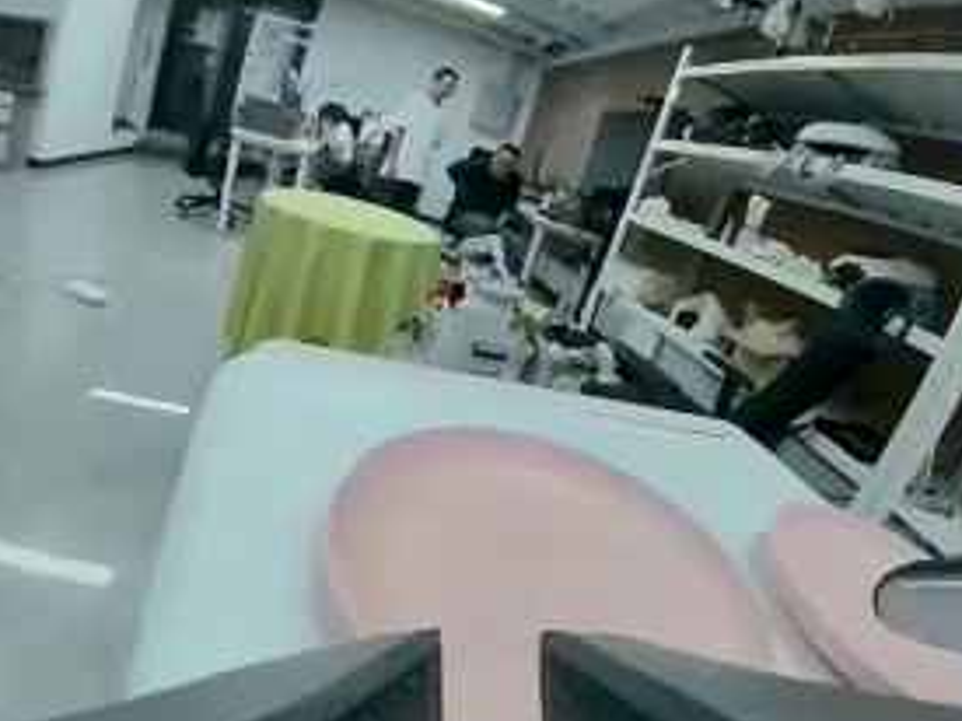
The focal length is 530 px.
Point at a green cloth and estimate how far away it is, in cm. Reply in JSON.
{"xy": [337, 267], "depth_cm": 145.3}
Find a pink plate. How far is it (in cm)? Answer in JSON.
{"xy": [827, 561], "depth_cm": 40.5}
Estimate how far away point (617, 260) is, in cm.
298.4
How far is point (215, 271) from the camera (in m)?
2.92
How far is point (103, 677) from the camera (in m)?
0.77
